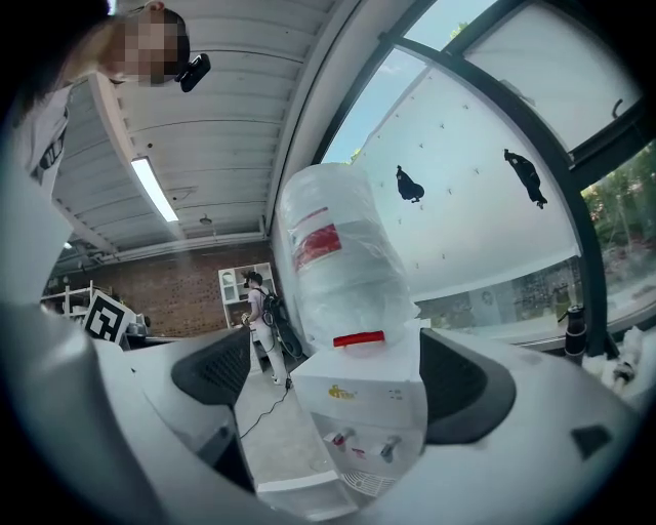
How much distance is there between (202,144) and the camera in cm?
127.9

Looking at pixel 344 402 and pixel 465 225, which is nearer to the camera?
pixel 344 402

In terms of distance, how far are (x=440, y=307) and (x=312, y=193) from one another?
0.917m

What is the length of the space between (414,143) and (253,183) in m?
2.397

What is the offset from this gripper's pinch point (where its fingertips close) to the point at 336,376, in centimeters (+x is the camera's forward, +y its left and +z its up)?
(11.7, -2.1, -14.6)

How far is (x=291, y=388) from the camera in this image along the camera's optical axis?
1.585 metres

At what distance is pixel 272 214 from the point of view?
3.003 meters

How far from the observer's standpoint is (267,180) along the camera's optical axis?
2.306m

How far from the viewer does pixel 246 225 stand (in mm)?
3314

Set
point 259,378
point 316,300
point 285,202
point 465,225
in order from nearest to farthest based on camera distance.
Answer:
point 316,300 < point 285,202 < point 465,225 < point 259,378

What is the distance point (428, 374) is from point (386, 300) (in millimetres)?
223

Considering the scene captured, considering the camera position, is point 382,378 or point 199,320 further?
point 199,320

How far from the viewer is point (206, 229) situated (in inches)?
113.27

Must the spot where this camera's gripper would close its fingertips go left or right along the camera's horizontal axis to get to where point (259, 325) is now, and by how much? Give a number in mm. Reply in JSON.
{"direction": "left", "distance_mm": 914}

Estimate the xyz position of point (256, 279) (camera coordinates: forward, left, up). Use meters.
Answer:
(2.126, 1.050, -0.298)

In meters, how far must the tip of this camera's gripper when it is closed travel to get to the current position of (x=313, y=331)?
0.261

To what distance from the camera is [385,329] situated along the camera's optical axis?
272 mm

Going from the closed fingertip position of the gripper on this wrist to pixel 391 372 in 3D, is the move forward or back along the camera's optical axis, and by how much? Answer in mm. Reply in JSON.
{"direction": "forward", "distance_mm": 85}

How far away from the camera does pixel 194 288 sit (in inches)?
104.42

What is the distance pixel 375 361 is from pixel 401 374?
0.060 metres

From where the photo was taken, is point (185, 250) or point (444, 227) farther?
point (185, 250)

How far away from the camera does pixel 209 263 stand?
2.922 metres

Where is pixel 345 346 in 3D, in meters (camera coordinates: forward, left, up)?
(0.306, -0.037, -0.188)

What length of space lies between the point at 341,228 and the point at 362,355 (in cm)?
25.4

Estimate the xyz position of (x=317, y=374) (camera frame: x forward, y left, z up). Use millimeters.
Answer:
(247, 21, -215)

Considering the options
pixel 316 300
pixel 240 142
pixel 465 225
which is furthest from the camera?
pixel 240 142

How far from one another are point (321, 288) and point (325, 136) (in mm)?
1780
